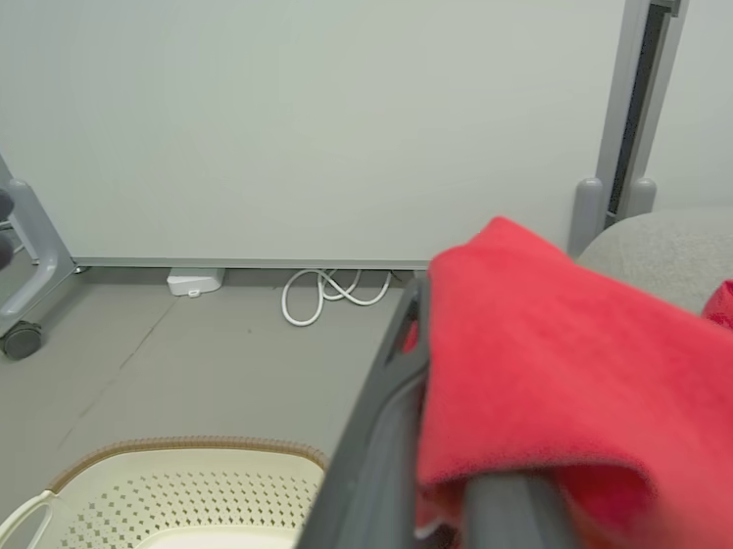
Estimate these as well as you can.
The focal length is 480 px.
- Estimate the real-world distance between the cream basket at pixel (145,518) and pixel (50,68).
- 62.6 centimeters
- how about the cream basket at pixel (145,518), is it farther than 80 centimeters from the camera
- no
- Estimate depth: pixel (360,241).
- 82.8 centimeters
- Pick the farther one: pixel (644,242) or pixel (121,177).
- pixel (121,177)
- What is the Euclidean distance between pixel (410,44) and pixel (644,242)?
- 40.5 centimeters
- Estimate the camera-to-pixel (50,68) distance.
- 73.9 centimeters
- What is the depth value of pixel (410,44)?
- 61.7 centimeters
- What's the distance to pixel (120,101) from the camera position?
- 75.2 centimeters
